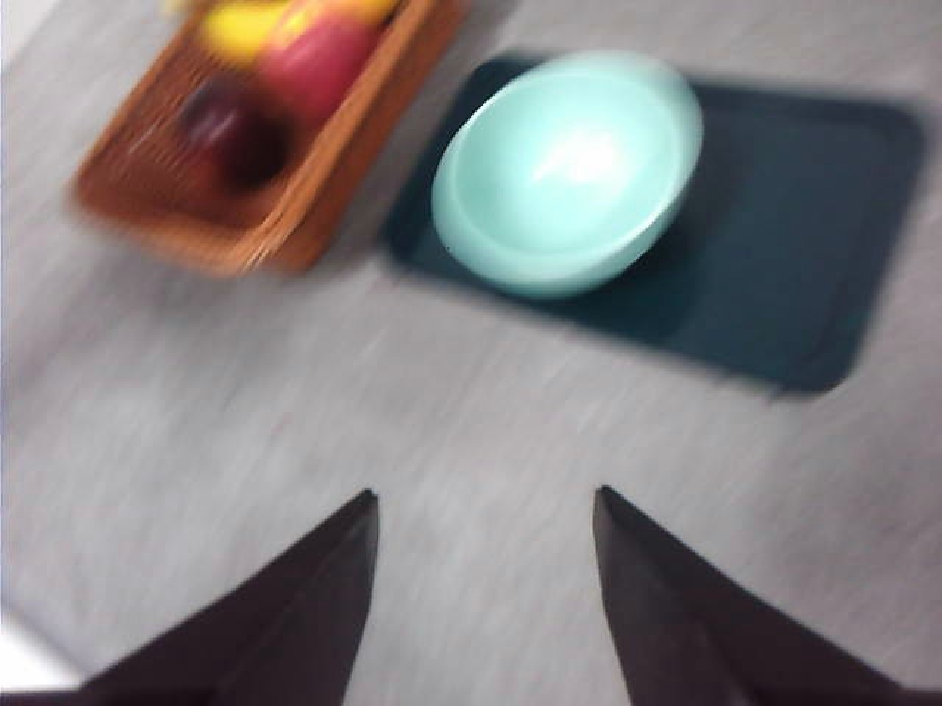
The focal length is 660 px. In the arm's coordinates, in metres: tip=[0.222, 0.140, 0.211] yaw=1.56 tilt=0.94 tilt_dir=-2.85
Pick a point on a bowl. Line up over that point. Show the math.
Bowl: at (564, 177)
Going straight down, the gripper lands at: (650, 630)
Gap right in the image: about -0.017 m
Gap up in the image: about 0.234 m
Image right, in the arm's axes = (cos(yaw), sin(yaw)) = (cos(1.56), sin(1.56)) = (0.011, 1.000)
Image up, in the arm's axes = (-sin(yaw), cos(yaw)) = (-1.000, 0.011)
Move = gap right * image right + gap up * image up = -0.017 * (0.011, 1.000) + 0.234 * (-1.000, 0.011) = (-0.234, -0.014) m
Goal = tip + move = (0.222, 0.140) + (-0.234, -0.014) = (-0.012, 0.126) m
Distance to move = sqrt((-0.234)^2 + (-0.014)^2) = 0.234 m
Already lined up (within 0.02 m)? 0.234 >= 0.02, so no
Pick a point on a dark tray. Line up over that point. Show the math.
Dark tray: at (757, 287)
Going straight down, the gripper lands at: (650, 630)
Gap right in the image: about 0.069 m
Gap up in the image: about 0.151 m
Image right, in the arm's axes = (cos(yaw), sin(yaw)) = (cos(1.56), sin(1.56)) = (0.011, 1.000)
Image up, in the arm's axes = (-sin(yaw), cos(yaw)) = (-1.000, 0.011)
Move = gap right * image right + gap up * image up = 0.069 * (0.011, 1.000) + 0.151 * (-1.000, 0.011) = (-0.150, 0.071) m
Goal = tip + move = (0.222, 0.140) + (-0.150, 0.071) = (0.072, 0.211) m
Distance to move = sqrt((-0.150)^2 + 0.071^2) = 0.166 m
Already lined up (within 0.02 m)? 0.166 >= 0.02, so no
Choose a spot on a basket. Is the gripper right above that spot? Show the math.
Basket: at (133, 183)
Going straight down, the gripper lands at: (650, 630)
Gap right in the image: about -0.307 m
Gap up in the image: about 0.289 m
Image right, in the arm's axes = (cos(yaw), sin(yaw)) = (cos(1.56), sin(1.56)) = (0.011, 1.000)
Image up, in the arm's axes = (-sin(yaw), cos(yaw)) = (-1.000, 0.011)
Move = gap right * image right + gap up * image up = -0.307 * (0.011, 1.000) + 0.289 * (-1.000, 0.011) = (-0.292, -0.304) m
Goal = tip + move = (0.222, 0.140) + (-0.292, -0.304) = (-0.070, -0.164) m
Distance to move = sqrt((-0.292)^2 + (-0.304)^2) = 0.422 m
Lined up (within 0.02 m)? 0.422 >= 0.02, so no
